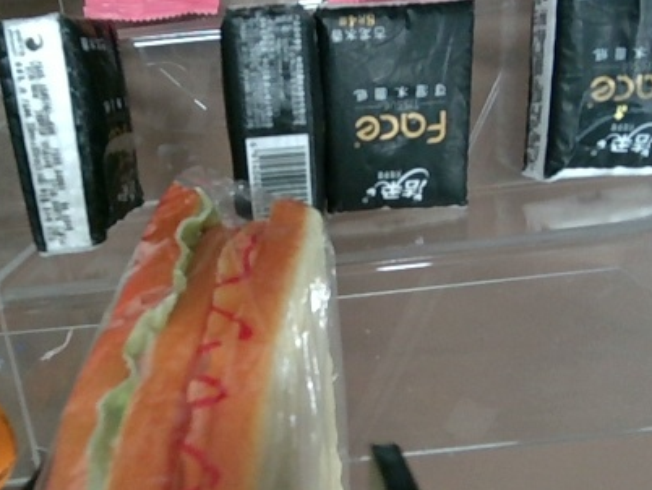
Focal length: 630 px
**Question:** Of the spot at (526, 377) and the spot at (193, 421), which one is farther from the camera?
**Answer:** the spot at (526, 377)

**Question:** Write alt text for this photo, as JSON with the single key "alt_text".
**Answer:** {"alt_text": "A hot dog-style item in clear wrapping held up close, in front of a clear shelf with small packets on it."}

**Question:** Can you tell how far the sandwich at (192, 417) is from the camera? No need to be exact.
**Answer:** 13 centimetres

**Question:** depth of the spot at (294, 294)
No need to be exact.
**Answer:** 16 centimetres

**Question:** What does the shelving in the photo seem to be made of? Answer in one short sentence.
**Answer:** It seems to be made of clear plastic, such as acrylic.

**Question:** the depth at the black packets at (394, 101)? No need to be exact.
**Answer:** 22 centimetres

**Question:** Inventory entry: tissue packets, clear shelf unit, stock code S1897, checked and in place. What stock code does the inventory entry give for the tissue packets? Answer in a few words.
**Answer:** Stock code S1897

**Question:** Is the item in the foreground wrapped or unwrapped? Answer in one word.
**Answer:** Wrapped

